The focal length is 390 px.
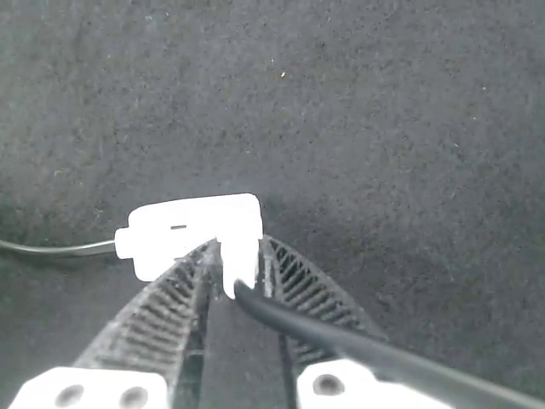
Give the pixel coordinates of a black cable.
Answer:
(341, 338)

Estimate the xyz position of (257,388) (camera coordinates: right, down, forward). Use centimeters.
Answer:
(-0.4, 8.1, 16.6)

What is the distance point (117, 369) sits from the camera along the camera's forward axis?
3.13 inches

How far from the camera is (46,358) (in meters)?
0.166

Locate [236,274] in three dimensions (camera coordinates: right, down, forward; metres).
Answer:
(-0.010, 0.024, 0.123)

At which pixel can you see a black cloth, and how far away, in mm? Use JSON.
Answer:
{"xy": [383, 102], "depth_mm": 161}

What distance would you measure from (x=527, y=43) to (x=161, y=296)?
0.567 feet

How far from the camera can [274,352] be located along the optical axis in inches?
6.52

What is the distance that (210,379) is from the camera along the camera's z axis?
0.166m

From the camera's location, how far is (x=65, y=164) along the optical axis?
0.535 feet

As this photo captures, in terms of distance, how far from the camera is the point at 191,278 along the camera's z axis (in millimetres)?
109

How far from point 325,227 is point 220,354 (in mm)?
71

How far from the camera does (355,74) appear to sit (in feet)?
0.527

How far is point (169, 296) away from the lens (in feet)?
0.325

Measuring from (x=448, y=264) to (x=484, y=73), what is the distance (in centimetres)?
8.1

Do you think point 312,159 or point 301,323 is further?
point 312,159

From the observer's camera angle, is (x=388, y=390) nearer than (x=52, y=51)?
Yes

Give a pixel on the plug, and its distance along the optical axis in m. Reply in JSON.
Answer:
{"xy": [192, 225], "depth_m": 0.139}

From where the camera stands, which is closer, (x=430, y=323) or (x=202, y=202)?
(x=202, y=202)

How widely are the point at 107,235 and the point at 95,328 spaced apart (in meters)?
0.040
